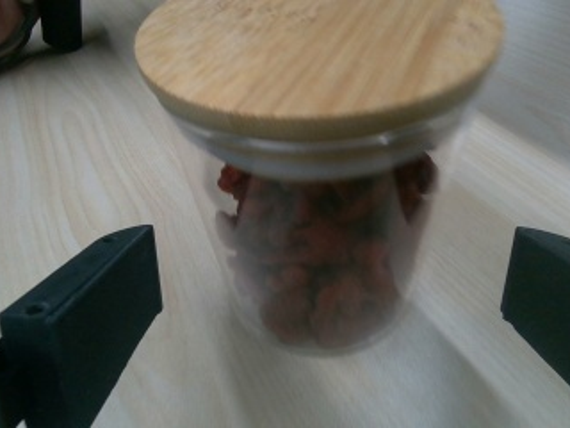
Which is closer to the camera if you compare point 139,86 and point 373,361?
Point 373,361 is nearer the lens.
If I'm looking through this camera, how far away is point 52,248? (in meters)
Close to 0.223 m.
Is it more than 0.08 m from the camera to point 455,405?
yes
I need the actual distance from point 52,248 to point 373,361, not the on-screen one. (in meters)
Approximately 0.185 m.
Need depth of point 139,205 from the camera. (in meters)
It's about 0.241 m away.
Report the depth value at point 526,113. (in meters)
I'd estimate 0.273 m.
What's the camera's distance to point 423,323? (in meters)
Roughly 0.177 m.
